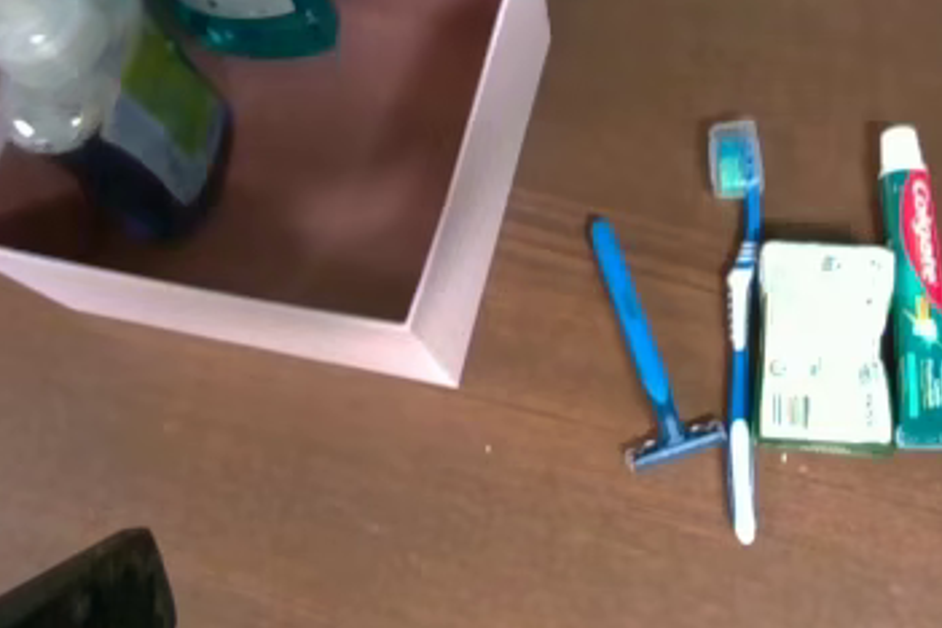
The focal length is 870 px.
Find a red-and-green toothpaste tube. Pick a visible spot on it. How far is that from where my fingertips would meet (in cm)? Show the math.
Where the fingertips would meet: pixel (583, 577), depth: about 9.5 cm
Red-and-green toothpaste tube: pixel (924, 336), depth: about 37.0 cm
Forward = object depth - fingertip depth = 37.0 - 9.5 = 27.5 cm
Right of the fingertips: about 14.4 cm
Down from the fingertips: about -0.1 cm
Distance = sqrt(forward^2 + right^2 + down^2) = sqrt(27.5^2 + 14.4^2 + (-0.1)^2) = 31.0 cm
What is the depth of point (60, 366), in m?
0.403
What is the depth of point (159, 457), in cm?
38.6
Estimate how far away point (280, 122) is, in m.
0.444
